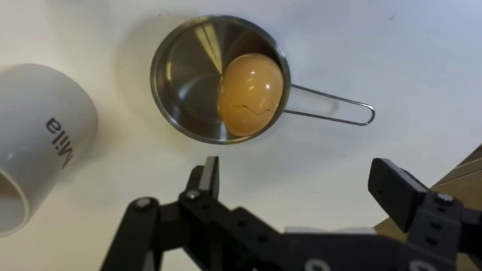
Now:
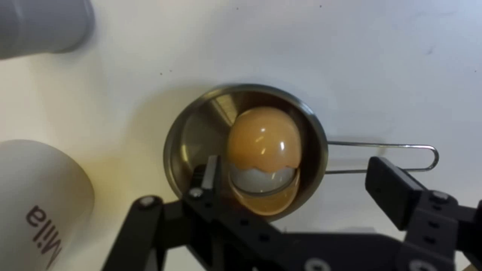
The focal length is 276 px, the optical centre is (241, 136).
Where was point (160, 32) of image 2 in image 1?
out of view
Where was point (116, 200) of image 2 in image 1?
[114, 125]
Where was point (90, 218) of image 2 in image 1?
[92, 139]
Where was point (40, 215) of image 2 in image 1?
[56, 125]
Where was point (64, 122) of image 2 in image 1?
[72, 54]
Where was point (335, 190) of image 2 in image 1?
[295, 130]
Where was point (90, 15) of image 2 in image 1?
out of view
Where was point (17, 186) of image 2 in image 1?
[37, 102]
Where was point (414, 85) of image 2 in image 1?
[363, 46]
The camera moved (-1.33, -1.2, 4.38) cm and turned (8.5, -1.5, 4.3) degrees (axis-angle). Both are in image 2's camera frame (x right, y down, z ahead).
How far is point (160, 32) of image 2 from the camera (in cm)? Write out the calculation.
Match in image 1: out of view, so can't triangulate
Depth by eye ≈ 15.6 cm
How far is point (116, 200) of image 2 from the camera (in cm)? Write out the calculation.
Match in image 1: (114, 125)
Lens distortion: small
With the camera's turn undone = (114, 125) rotated by (-8.5, 1.5, -4.3) degrees = (123, 175)
Disparity in y = 175 - 200 = -25 px
Pixels from centre = 175 - 136 = 39 px
Depth = (focal length × move down - pixels from centre × move ahead) / disparity = (276 × (-1.2) - 39 × 4.38) / (-25) = (-331.2 - 170.82) / (-25) = -502.02 / (-25) = 20.1 cm
